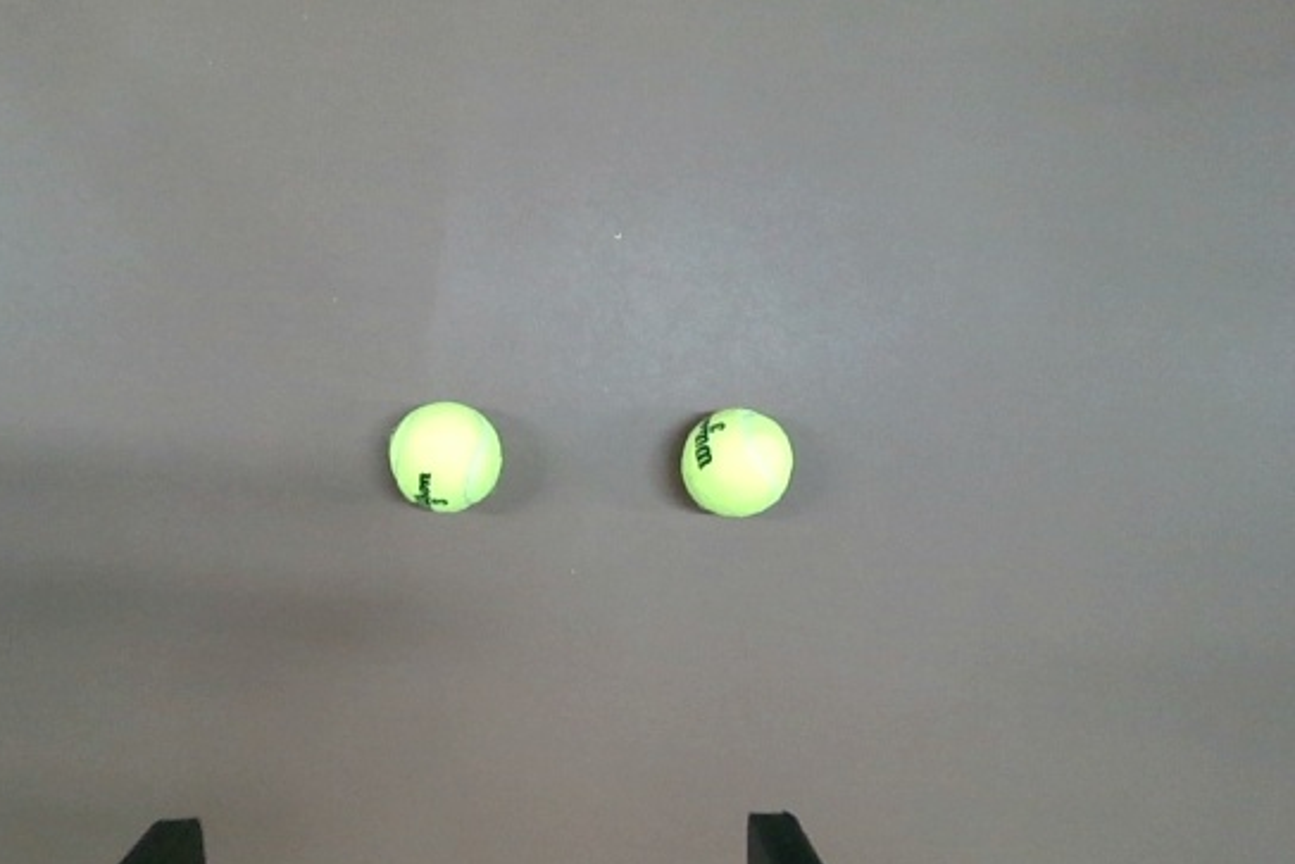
> Can you estimate how wide the tennis ball at x=446, y=446 actually is? Use centimeters. Tell me briefly.
6.6 cm or so.
> Please report the distance between the lens and the tennis ball at x=446, y=446. Use centimeters. Tell me briefly.
I'd say 53.8 cm.
